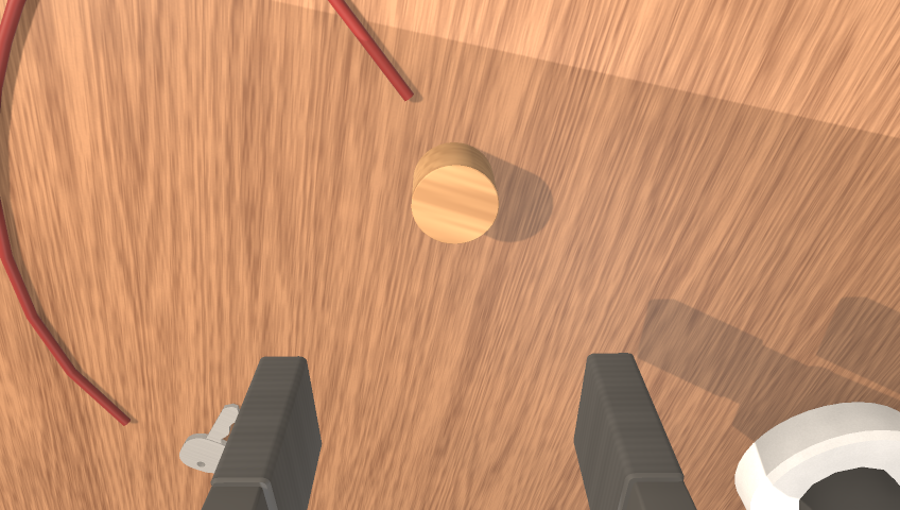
1. What lateral and vertical jog brings the TCP onto the line toward the cylinder near (454, 193)? No need to be exact.
3 mm to the right, 8 mm up
2. how far r the fingers from the key near (209, 444)
No need to be exact.
approx. 200 mm
3. Shift needed to aim at the point at (429, 498), excluding any forward motion? No need to be exact.
9 mm to the left, 181 mm down
